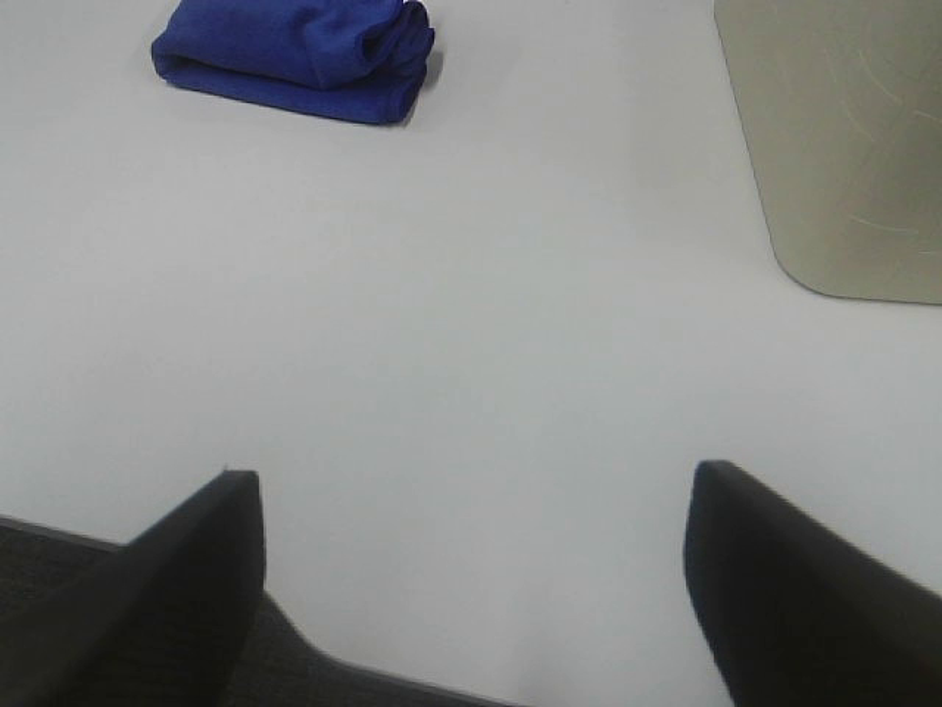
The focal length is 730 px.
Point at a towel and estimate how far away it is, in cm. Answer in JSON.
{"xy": [296, 55], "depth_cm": 47.7}
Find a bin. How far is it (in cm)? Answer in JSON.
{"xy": [839, 140], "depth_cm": 34.3}
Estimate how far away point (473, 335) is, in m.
0.41
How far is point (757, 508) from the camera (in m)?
0.10
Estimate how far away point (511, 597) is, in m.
0.33
